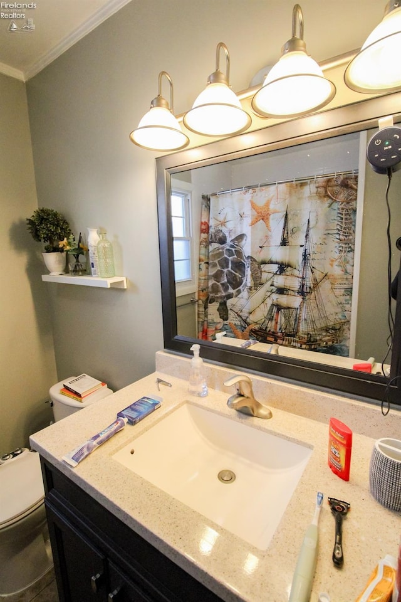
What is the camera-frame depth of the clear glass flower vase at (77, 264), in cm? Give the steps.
Opposite edges: (77, 254), (77, 275)
True span across the line of sight: about 12.0 cm
Span in the image = 275 - 254 = 21 px
Focal length: about 270 px
Depth = focal length * true span / span in the image = 270 * 12.0 / 21 = 154.3 cm
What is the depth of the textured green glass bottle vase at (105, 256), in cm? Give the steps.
Opposite edges: (101, 229), (106, 278)
True span across the line of sight: about 24.8 cm
Span in the image = sqrt((106 - 101)^2 + (278 - 229)^2) = 49 px
Depth = focal length * true span / span in the image = 270 * 24.8 / 49 = 136.7 cm
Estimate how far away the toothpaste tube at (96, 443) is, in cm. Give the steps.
Opposite edges: (66, 464), (126, 419)
True span across the line of sight: about 21.1 cm
Span in the image = sqrt((126 - 66)^2 + (464 - 419)^2) = 75 px
Depth = focal length * true span / span in the image = 270 * 21.1 / 75 = 76.0 cm
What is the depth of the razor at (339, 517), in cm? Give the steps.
Opposite edges: (335, 498), (340, 568)
True span across the line of sight: about 13.7 cm
Span in the image = sqrt((340 - 335)^2 + (568 - 498)^2) = 70 px
Depth = focal length * true span / span in the image = 270 * 13.7 / 70 = 52.8 cm
